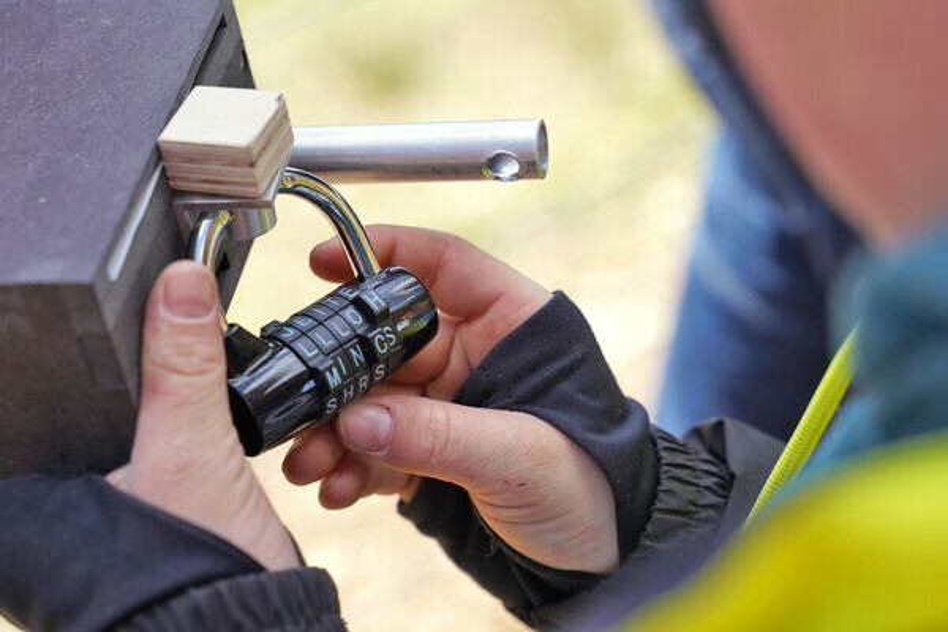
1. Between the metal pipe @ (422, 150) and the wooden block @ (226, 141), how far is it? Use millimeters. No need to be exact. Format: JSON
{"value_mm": 76}
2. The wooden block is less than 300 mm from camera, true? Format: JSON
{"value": false}
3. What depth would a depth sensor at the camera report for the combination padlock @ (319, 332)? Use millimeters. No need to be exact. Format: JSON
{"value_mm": 436}
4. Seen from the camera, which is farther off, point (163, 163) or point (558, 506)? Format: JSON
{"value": "point (558, 506)"}
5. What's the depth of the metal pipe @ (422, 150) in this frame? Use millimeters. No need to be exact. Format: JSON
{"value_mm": 464}
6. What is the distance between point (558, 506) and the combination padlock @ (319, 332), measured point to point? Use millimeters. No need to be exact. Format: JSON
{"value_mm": 110}
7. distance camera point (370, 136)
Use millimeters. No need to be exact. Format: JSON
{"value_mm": 469}
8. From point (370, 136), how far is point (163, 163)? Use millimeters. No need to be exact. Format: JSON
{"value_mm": 78}
